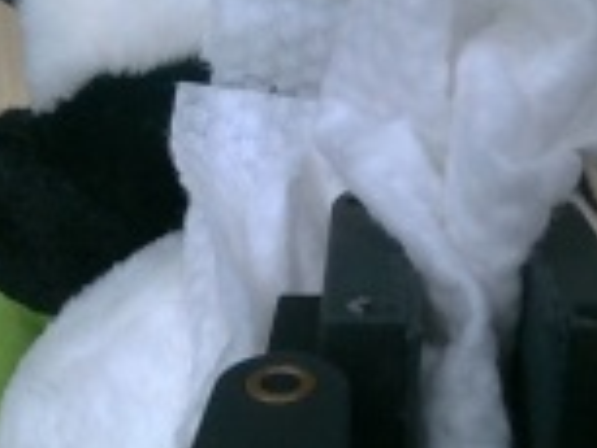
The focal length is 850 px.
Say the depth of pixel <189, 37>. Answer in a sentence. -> Relative to the camera, pixel <189, 37> sits at a depth of 13.2 centimeters.
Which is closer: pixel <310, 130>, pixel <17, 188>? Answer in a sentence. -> Between pixel <310, 130> and pixel <17, 188>, the one that comes first in depth is pixel <310, 130>.
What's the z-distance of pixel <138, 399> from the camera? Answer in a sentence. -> The distance between the camera and pixel <138, 399> comes out to 11.3 centimeters.
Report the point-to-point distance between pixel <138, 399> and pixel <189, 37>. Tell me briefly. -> The straight-line distance between pixel <138, 399> and pixel <189, 37> is 5.6 centimeters.
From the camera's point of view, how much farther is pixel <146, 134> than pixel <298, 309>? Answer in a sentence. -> How much farther pixel <146, 134> is than pixel <298, 309> from the camera: 5.0 centimeters.
